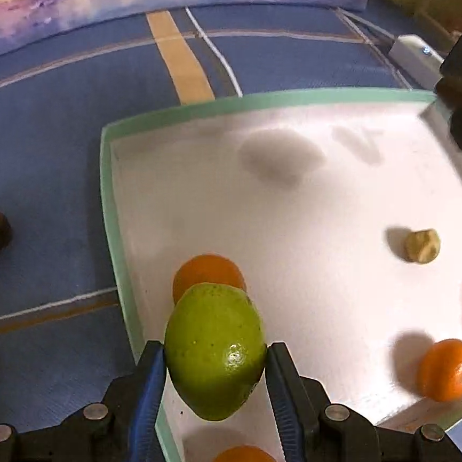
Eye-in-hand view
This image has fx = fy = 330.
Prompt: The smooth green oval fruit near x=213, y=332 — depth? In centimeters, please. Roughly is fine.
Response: The smooth green oval fruit near x=213, y=332 appears at a camera distance of 10cm.

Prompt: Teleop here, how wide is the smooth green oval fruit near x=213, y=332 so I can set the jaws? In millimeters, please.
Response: The smooth green oval fruit near x=213, y=332 is approximately 34mm in width.

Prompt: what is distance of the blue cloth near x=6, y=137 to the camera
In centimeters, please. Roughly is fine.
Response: In this image, the depth of the blue cloth near x=6, y=137 is roughly 21cm.

